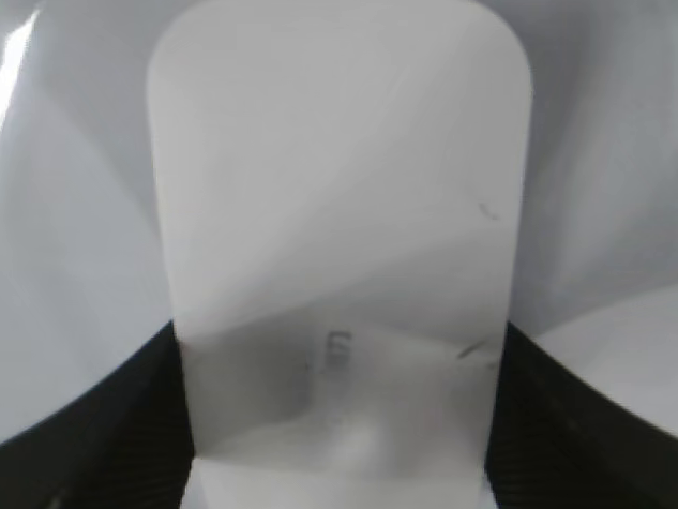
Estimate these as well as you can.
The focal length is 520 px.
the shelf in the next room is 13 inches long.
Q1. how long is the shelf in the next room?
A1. it's 13 inches long.

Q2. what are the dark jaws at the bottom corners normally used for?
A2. they're used for gripping and holding objects.

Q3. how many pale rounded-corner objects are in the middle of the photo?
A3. just one

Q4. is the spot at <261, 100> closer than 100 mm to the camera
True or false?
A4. true

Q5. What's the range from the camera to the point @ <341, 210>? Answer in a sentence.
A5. The range from the camera to the point @ <341, 210> is 86 mm.

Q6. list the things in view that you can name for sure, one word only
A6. gripper

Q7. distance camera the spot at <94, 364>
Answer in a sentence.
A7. The z-distance from the camera to the spot at <94, 364> is 151 mm.

